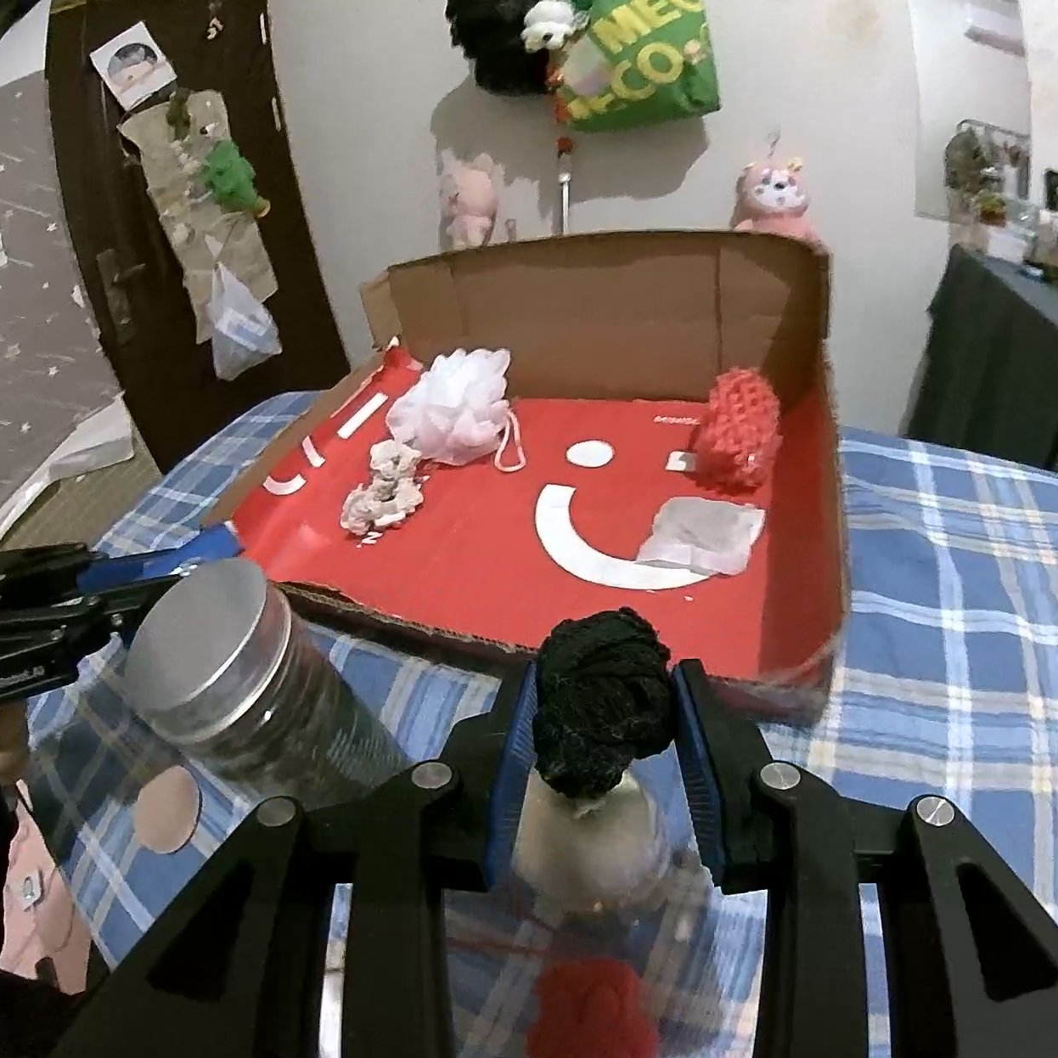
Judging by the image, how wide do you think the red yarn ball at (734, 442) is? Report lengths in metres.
Maybe 0.051 metres.
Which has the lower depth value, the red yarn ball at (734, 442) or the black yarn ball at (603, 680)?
The black yarn ball, it seems.
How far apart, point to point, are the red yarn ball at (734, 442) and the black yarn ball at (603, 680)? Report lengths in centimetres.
My estimate is 21.6 centimetres.
